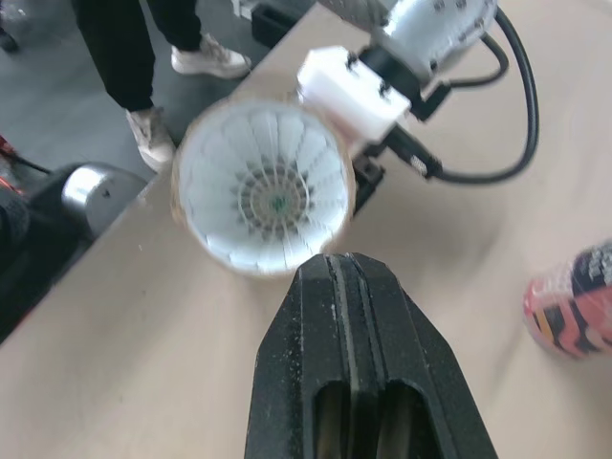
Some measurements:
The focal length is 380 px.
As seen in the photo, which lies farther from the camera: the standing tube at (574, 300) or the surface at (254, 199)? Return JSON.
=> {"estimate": "standing tube at (574, 300)"}
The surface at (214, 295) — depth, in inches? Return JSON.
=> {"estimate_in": 10.4}
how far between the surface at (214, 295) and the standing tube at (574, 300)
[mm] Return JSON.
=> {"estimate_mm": 228}
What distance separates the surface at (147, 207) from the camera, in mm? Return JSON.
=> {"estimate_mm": 285}
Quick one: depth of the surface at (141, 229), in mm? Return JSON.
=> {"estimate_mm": 277}
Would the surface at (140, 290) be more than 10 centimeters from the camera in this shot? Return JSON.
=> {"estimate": true}
